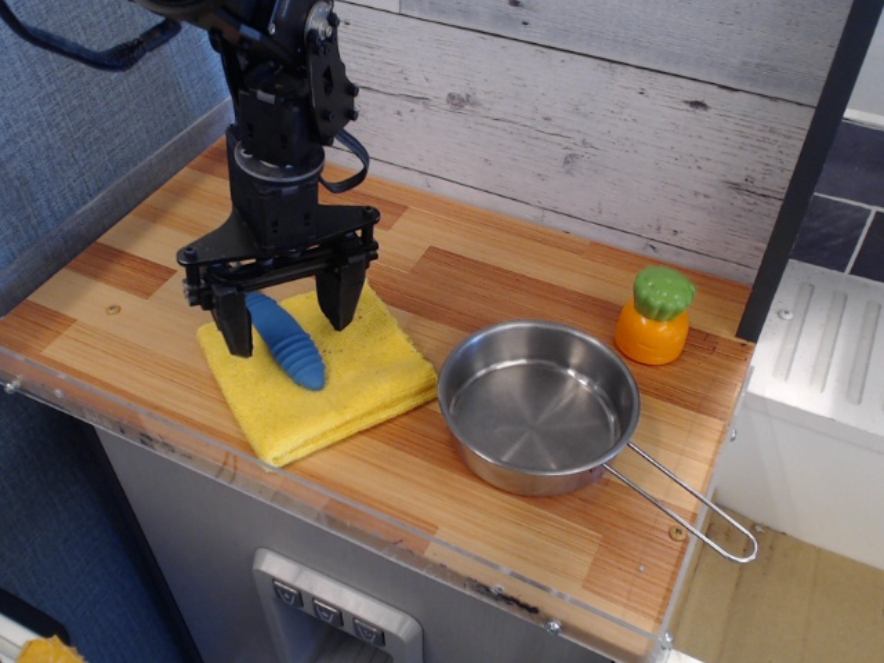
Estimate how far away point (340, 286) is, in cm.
43.5
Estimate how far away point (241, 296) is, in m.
0.403
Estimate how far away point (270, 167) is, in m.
0.368
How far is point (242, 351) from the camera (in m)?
0.430
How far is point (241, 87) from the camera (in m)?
0.349
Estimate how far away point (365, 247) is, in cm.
43.7
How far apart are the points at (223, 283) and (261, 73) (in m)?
0.100
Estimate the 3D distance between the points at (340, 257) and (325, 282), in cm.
3.1
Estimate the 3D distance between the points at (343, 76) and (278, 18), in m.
0.062
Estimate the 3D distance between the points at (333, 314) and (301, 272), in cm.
4.0
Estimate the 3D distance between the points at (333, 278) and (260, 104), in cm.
11.4
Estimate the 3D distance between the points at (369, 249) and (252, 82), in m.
0.114
